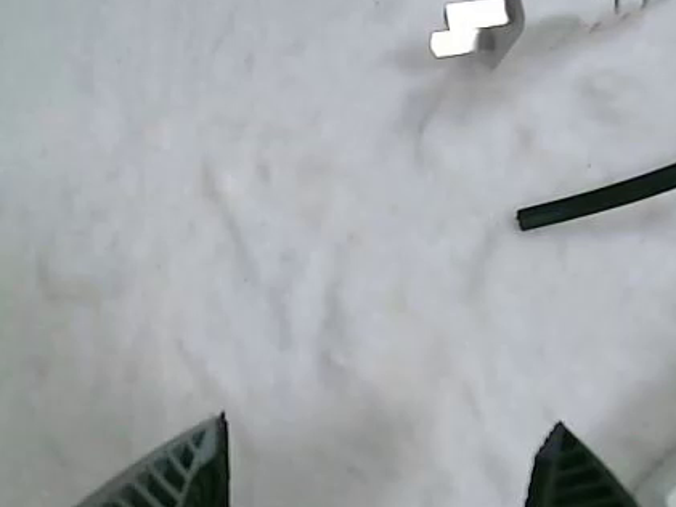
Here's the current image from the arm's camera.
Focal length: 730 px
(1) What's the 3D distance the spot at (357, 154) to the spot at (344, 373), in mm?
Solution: 51 millimeters
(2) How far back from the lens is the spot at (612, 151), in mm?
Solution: 163 millimeters
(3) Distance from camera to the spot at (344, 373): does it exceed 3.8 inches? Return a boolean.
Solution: True
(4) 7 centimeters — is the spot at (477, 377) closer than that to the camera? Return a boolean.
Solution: False
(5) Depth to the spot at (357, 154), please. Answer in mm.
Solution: 172 millimeters
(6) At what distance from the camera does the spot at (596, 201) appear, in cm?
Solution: 15.7 centimeters
